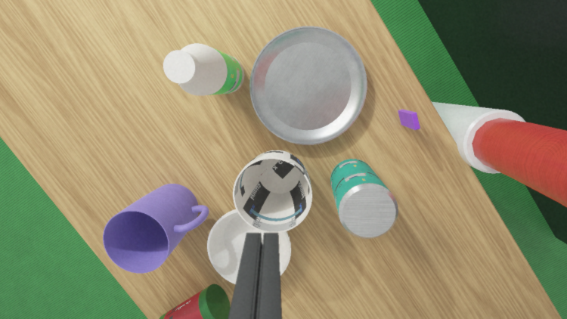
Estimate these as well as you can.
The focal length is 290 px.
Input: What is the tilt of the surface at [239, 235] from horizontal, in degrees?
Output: 0
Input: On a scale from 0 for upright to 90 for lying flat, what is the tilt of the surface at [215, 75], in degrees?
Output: 25
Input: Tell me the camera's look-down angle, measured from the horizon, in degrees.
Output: 75
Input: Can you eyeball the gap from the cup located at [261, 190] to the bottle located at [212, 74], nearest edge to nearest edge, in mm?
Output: 91
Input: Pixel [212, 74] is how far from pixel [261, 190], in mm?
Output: 201
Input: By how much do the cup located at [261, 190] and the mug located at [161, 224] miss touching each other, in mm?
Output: 60
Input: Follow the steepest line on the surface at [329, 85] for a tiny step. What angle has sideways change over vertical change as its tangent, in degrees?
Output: 90
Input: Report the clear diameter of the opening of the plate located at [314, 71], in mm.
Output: 159
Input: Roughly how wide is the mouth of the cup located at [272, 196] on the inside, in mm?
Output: 92
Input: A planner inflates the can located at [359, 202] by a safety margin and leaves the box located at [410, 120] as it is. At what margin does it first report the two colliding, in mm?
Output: 75
